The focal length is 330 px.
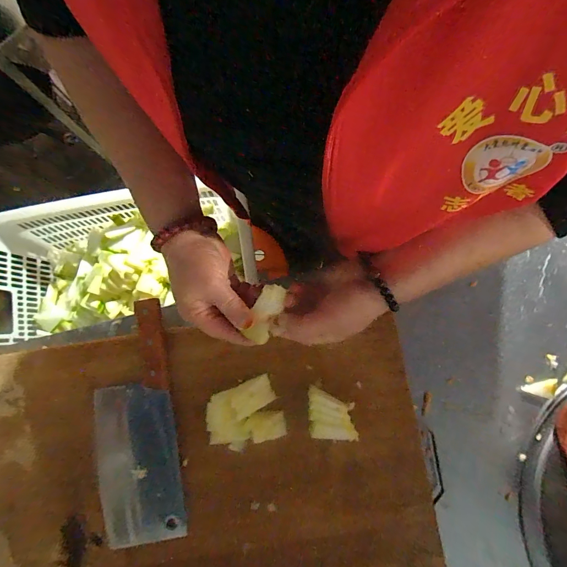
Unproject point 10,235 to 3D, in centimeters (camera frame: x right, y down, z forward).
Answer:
(-58.8, -10.4, 74.3)

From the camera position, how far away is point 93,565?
16.51 inches

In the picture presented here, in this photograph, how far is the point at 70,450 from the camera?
44.5cm

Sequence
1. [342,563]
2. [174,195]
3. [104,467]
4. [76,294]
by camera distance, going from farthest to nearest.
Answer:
[76,294] > [104,467] > [342,563] > [174,195]

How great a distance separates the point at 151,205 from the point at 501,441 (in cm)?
50.5

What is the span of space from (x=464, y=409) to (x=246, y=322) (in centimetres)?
32.9

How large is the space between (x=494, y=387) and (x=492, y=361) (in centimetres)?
3.4

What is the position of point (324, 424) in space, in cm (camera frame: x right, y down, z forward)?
(5.0, 17.1, 40.2)

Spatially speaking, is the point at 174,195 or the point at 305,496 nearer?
the point at 174,195

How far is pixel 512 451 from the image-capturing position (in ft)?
1.388

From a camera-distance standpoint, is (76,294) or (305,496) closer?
(305,496)

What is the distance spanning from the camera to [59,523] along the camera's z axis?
0.434 m

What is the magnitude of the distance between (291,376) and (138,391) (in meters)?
0.198

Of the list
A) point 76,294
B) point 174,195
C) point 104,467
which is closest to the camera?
point 174,195

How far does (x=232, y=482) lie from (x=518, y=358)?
1.367 ft

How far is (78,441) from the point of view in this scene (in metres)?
0.444

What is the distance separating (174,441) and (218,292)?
0.807 feet

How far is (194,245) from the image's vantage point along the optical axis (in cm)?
30.9

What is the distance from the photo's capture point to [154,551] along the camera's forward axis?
415 mm

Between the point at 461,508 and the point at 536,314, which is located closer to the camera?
the point at 461,508

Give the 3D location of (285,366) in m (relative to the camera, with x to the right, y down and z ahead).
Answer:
(0.003, 0.111, 0.447)

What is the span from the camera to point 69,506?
437 millimetres

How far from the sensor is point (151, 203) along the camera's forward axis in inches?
12.06
